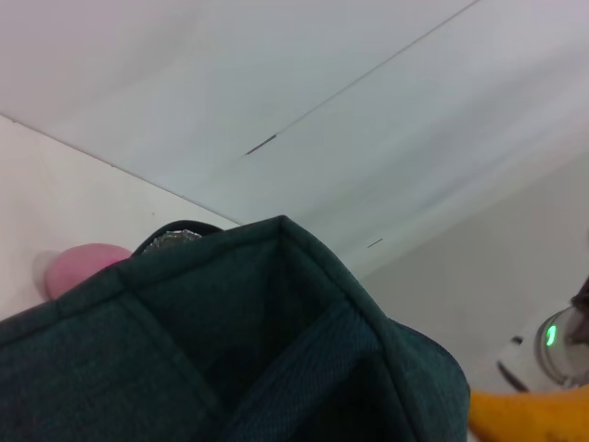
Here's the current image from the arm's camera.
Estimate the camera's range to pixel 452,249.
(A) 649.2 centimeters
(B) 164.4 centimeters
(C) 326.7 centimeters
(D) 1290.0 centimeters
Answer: (B) 164.4 centimeters
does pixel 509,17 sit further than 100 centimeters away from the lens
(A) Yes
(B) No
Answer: (B) No
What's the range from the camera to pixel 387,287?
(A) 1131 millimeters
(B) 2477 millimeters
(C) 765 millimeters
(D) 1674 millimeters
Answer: (D) 1674 millimeters
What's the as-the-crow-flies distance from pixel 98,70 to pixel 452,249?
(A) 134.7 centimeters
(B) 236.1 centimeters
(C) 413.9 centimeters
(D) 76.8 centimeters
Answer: (A) 134.7 centimeters
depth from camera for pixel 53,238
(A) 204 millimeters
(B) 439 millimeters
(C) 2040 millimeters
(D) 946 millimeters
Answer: (B) 439 millimeters
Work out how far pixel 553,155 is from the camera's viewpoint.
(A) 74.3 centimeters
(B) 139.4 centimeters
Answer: (B) 139.4 centimeters
